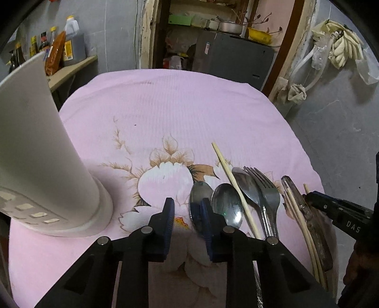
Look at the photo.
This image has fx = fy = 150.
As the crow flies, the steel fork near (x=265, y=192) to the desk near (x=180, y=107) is 16.7 centimeters.
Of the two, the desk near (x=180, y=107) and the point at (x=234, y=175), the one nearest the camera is the point at (x=234, y=175).
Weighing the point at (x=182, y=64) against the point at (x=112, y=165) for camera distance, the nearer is the point at (x=112, y=165).
